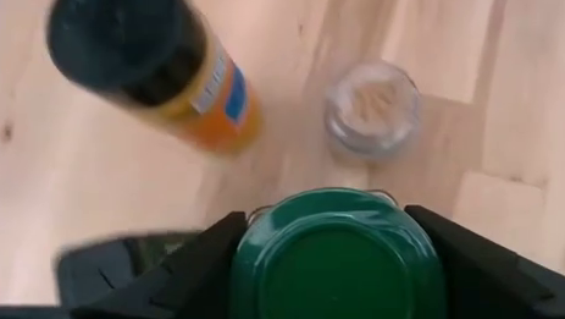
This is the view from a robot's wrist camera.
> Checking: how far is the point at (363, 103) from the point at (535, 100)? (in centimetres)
I get 11.3 centimetres.
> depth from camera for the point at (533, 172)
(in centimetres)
The depth is 20.0 centimetres.
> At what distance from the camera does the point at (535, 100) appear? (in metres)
About 0.205 metres.
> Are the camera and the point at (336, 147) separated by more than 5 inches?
Yes.
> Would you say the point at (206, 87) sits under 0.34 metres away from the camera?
Yes.
